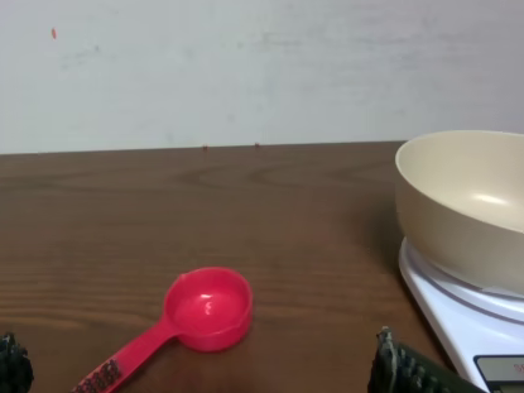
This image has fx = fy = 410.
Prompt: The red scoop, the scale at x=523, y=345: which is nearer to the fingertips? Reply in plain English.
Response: The closer one is the red scoop.

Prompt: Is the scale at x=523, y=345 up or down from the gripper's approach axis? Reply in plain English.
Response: It's down in the gripper's frame.

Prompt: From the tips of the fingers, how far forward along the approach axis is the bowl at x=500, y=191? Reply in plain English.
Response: Still 10.2 inches.

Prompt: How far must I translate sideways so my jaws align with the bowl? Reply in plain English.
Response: From here, 10.3 inches to the right.

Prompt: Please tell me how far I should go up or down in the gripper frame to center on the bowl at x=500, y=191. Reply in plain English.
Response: The gripper should go 2.5 inches down.

